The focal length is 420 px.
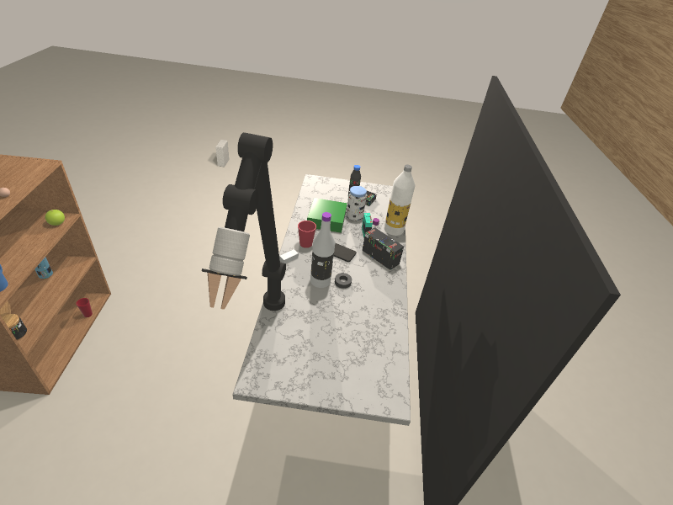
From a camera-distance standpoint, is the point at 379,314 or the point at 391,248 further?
the point at 391,248

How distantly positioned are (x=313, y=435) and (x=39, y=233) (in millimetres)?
1660

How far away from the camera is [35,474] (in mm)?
1799

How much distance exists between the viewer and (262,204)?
106.5 centimetres

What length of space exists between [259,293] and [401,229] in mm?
1256

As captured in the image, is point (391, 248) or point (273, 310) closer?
point (273, 310)

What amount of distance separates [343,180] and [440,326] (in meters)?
0.860

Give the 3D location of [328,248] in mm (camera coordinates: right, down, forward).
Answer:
(-27, -13, 1410)

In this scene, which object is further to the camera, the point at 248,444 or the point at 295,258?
the point at 248,444

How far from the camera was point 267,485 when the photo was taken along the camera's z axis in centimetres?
185.2

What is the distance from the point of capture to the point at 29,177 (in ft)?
6.127

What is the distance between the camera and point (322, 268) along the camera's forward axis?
1464mm

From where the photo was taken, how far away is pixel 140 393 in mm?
2120

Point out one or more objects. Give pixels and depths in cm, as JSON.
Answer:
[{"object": "bottle", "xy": [400, 202], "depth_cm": 169.8}, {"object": "box", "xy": [331, 208], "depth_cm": 182.6}]

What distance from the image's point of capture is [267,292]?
4.609 ft

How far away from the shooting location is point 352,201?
1795 mm

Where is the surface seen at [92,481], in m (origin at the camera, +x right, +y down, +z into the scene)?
(-1.048, 0.983, 1.800)

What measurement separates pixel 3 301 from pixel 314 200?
4.407 feet
